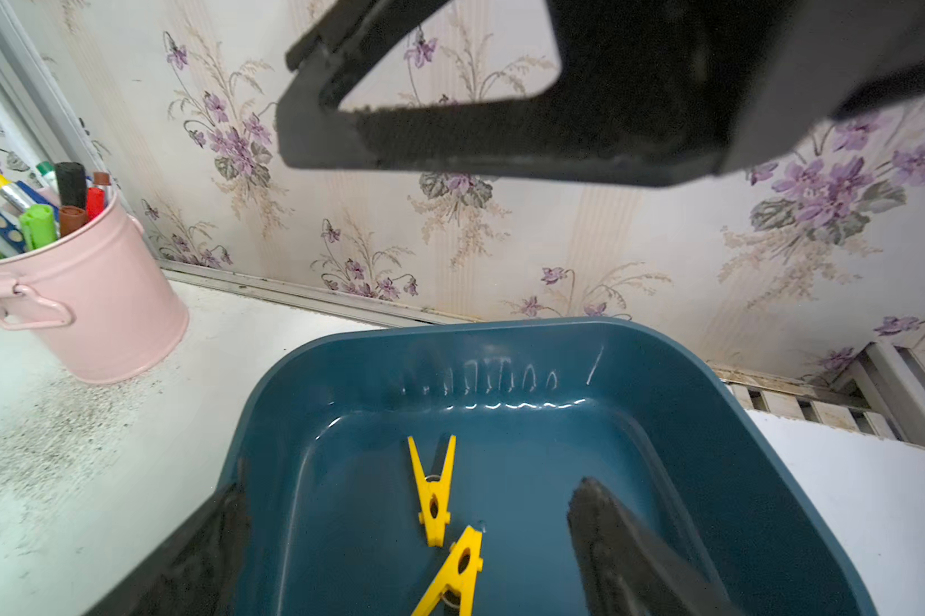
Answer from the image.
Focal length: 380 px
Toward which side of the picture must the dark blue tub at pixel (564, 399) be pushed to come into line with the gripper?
left
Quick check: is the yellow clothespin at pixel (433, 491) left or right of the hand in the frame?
right
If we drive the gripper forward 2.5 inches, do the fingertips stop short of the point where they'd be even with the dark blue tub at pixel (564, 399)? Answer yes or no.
yes
